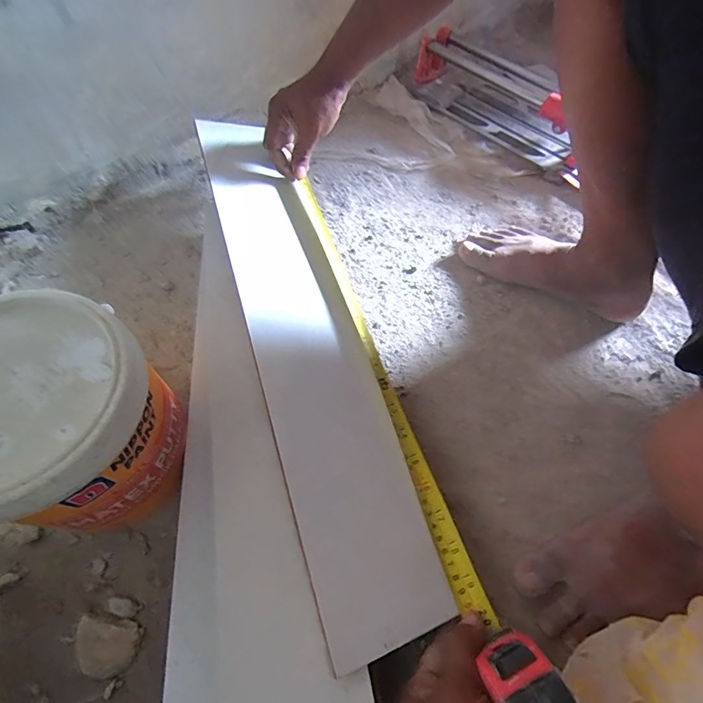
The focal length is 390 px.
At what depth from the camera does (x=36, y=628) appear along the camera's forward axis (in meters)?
0.319

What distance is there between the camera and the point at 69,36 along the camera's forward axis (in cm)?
36.0

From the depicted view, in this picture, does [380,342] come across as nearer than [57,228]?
Yes

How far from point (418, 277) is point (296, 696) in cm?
43.9

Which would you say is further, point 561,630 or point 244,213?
point 244,213

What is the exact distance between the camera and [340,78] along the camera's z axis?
1.384 ft

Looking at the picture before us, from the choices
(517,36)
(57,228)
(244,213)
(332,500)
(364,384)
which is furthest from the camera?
(517,36)

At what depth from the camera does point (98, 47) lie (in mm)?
410

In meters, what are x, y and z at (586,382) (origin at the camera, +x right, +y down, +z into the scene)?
(0.276, 0.036, 0.461)

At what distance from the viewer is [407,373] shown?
452 mm

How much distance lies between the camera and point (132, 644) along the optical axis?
0.316 meters

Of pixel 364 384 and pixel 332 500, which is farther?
pixel 364 384

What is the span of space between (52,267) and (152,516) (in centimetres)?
35.6

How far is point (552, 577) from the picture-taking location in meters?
0.343

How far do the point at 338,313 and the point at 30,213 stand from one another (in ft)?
1.409

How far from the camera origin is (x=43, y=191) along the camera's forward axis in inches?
19.32

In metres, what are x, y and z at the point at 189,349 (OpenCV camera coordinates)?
(-0.189, -0.002, 0.456)

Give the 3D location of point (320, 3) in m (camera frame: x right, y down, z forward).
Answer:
(-0.044, -0.498, 0.561)

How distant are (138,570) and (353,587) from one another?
19.7 cm

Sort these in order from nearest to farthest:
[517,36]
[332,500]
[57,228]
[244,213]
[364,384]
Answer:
[332,500] → [364,384] → [244,213] → [57,228] → [517,36]

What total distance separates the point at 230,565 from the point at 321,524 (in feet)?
0.238

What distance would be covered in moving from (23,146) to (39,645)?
495 mm

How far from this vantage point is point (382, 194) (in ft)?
1.975
